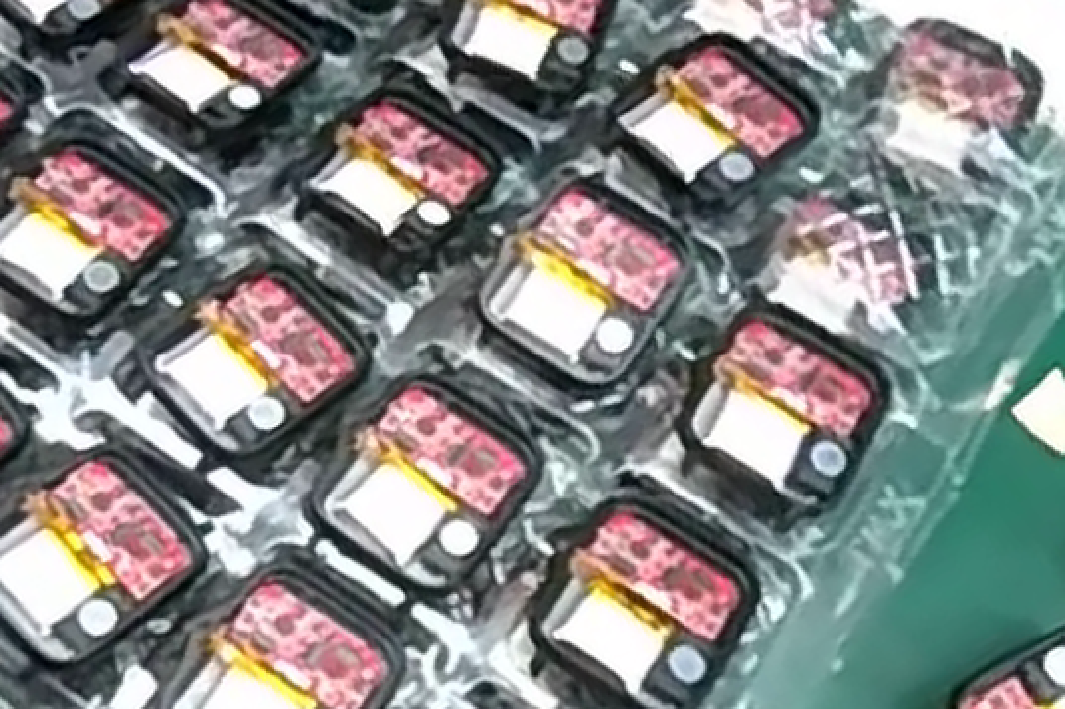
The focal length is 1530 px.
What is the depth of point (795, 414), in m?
0.324
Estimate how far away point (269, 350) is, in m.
0.329
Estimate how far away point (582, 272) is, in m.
0.337
